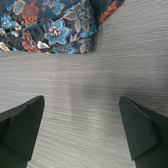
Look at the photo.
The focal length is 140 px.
Which way to the broad folds at (55, 31) from the tool tip, left or right?
A: left
B: right

A

How far forward must the end effector still travel before its fingertips draw even with the broad folds at (55, 31)?
A: 0.114 m
B: 0.063 m
C: 0.035 m

B

